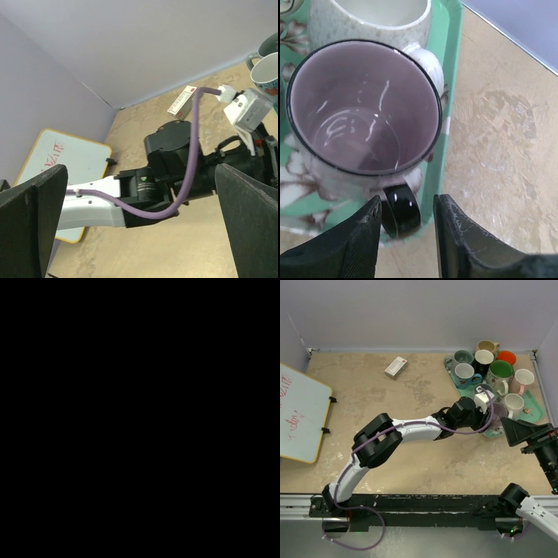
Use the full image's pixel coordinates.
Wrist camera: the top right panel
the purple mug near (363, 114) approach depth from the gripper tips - 8 cm
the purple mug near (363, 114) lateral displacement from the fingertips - 4 cm to the left
